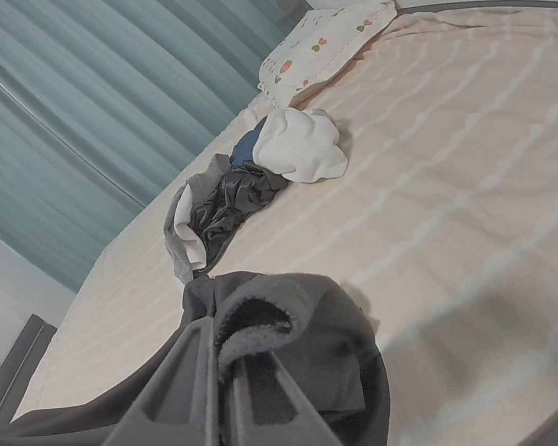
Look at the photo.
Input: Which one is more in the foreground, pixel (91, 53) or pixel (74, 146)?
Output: pixel (91, 53)
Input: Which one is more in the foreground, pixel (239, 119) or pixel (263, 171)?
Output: pixel (263, 171)
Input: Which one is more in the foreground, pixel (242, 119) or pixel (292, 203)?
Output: pixel (292, 203)
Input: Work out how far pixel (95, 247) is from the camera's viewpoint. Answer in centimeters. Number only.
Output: 208.5
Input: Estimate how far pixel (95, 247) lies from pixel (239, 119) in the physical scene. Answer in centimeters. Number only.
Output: 191.1
